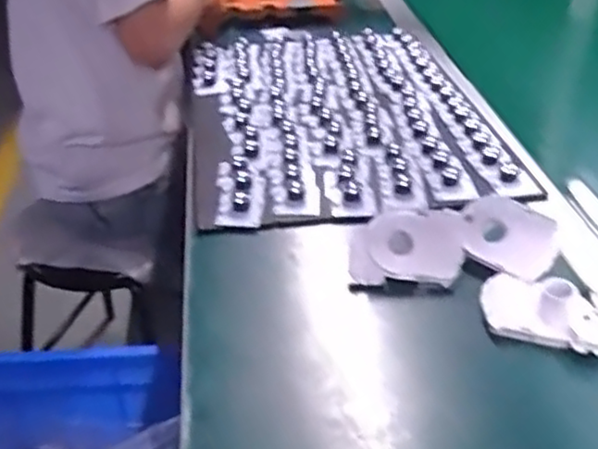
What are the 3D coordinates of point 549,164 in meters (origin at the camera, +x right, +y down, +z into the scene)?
(0.572, -0.138, 1.590)

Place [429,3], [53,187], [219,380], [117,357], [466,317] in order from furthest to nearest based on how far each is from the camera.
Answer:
[429,3], [53,187], [117,357], [466,317], [219,380]

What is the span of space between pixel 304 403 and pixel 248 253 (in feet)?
0.629

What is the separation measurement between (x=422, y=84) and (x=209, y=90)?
0.938 ft

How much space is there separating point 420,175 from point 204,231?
9.46 inches

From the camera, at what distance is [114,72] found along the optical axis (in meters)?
1.020

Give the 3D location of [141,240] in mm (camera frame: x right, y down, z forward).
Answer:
(-244, 24, 1055)

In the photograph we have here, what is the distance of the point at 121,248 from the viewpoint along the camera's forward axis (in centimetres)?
106.2

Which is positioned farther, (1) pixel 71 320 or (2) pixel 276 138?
(1) pixel 71 320

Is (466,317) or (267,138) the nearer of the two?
(466,317)

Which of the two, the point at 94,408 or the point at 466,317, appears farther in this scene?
the point at 94,408

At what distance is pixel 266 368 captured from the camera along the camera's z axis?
0.531 m

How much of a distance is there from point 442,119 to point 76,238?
1.931ft

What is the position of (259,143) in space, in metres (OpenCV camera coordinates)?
(-0.045, -0.093, 0.786)

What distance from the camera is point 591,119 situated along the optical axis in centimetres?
152.4

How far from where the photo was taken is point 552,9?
4.853 ft

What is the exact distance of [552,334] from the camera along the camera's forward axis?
55.2 centimetres

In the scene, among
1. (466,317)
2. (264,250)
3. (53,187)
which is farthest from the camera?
(53,187)

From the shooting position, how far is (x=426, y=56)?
95.3 centimetres

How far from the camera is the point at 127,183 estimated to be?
1.023 meters

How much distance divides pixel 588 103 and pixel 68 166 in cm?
111.5

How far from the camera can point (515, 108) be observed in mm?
1571

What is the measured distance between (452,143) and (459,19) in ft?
2.657
